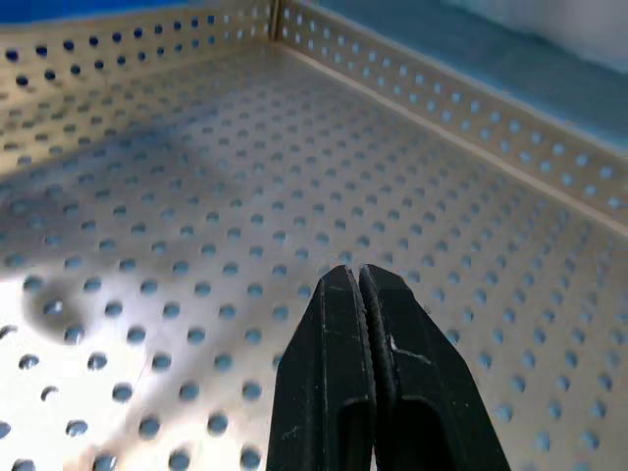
Distance of the surface at (23, 403) from the lens? Give it in inches.

approximately 5.0 in

Distance of the surface at (479, 362) from the lens? Give it in inches.

approximately 6.7 in

Distance of the surface at (136, 385) from the lens? Give it in inches.

approximately 5.4 in

Distance of the surface at (438, 264) from the lens? Give it in inches.

approximately 8.1 in

Distance of the surface at (494, 238) from the lens? Give it in inches.

approximately 9.0 in

Distance of the surface at (326, 145) from the lens? Give it in inches.

approximately 10.4 in

